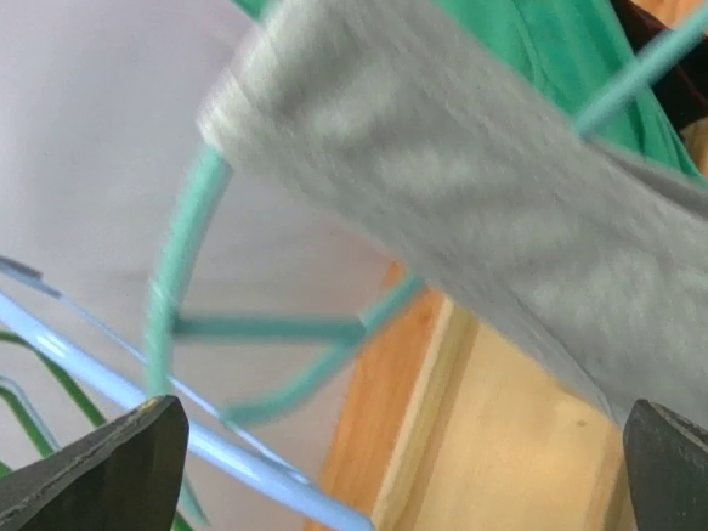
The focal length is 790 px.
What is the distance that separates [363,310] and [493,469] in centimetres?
28.0

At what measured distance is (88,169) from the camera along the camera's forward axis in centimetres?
72.1

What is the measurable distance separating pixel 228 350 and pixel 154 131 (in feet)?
0.74

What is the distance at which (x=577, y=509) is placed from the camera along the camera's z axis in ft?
2.15

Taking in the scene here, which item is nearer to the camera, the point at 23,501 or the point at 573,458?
the point at 23,501

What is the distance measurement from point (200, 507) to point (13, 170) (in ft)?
1.17

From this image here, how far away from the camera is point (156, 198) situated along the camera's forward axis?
76.4 centimetres

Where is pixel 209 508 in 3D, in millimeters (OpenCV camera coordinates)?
(-146, 249, 802)

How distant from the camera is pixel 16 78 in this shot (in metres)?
0.68

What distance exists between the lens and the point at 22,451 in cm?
67.8

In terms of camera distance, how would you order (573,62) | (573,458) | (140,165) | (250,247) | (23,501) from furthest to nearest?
(250,247), (140,165), (573,458), (573,62), (23,501)

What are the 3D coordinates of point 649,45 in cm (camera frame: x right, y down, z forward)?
(18.7, -13.9, 49.5)

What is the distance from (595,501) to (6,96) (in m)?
0.58

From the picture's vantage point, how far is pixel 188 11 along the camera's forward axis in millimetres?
787

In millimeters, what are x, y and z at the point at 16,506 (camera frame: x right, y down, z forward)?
(-39, 28, 93)

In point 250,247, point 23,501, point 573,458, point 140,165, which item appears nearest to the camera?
point 23,501

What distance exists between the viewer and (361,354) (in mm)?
933

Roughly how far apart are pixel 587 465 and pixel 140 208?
18.49 inches

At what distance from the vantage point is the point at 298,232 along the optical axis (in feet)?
2.88

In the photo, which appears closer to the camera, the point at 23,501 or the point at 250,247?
the point at 23,501

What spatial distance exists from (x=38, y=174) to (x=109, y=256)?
0.09 m

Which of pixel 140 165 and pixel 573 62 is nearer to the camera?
pixel 573 62

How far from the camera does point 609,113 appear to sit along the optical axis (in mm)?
437
